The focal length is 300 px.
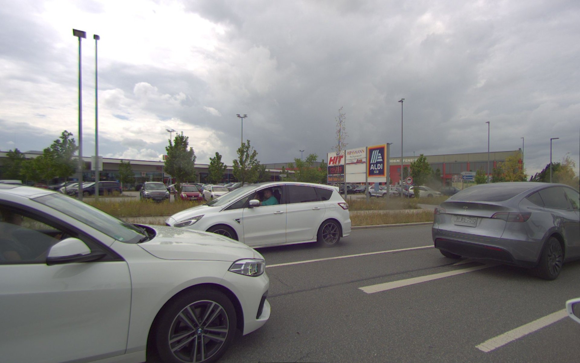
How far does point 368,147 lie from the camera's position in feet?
77.7

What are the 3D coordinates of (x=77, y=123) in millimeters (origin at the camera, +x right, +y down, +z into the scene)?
(-8702, -2349, 12043)

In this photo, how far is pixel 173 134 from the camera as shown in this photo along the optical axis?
2063 cm

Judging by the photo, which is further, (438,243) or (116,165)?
(116,165)

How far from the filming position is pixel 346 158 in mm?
26123

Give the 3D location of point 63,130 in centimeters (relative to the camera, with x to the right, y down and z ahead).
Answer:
(-2274, -509, 2959)

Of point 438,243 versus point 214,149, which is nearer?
point 438,243

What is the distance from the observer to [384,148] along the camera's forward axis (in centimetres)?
2225

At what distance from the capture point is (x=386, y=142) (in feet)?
72.3

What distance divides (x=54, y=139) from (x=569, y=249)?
3743cm

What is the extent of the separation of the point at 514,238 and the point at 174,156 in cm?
1979

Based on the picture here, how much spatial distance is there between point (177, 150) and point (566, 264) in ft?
65.9

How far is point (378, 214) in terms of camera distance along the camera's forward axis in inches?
544

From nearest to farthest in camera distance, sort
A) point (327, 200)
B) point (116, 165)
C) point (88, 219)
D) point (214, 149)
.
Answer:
point (88, 219), point (327, 200), point (214, 149), point (116, 165)

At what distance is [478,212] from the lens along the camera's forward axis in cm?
514

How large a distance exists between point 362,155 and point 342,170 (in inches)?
109

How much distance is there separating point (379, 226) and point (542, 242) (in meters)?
6.89

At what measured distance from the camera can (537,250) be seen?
4895mm

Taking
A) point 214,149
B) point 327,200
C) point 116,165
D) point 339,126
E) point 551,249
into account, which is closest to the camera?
point 551,249

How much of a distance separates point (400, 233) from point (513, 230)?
4.82m

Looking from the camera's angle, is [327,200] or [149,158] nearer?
[327,200]

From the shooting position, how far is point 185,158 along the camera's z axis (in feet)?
68.6

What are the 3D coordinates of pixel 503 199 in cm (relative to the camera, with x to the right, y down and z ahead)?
(355, 26, 500)
